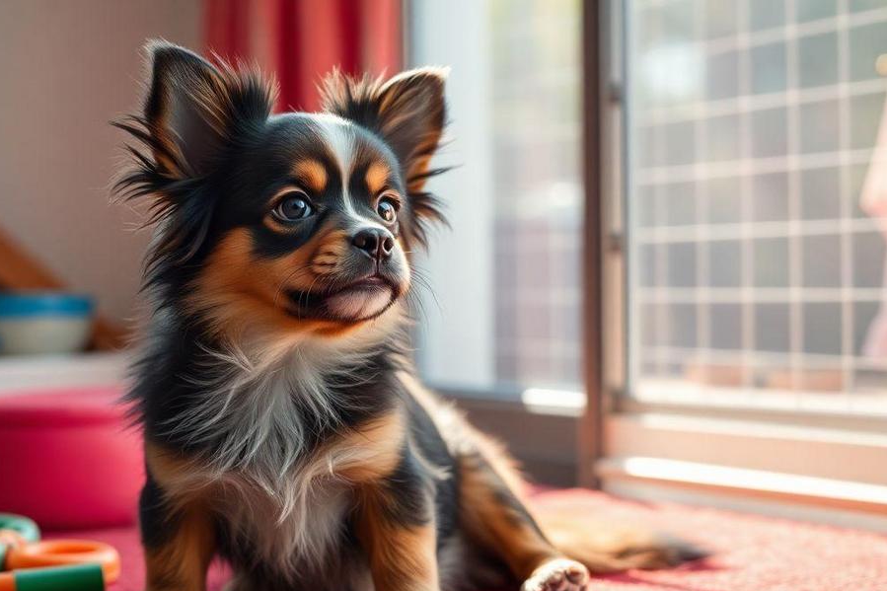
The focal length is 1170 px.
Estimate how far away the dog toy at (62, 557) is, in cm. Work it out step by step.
Opposite edges: (7, 550), (120, 566)
True size ≈ 19.7 cm
Size in pixels = √((120 - 7)² + (566 - 550)²) = 114 px
Depth = focal length · true size / size in pixels = 1170 · 19.7 / 114 = 202.2 cm
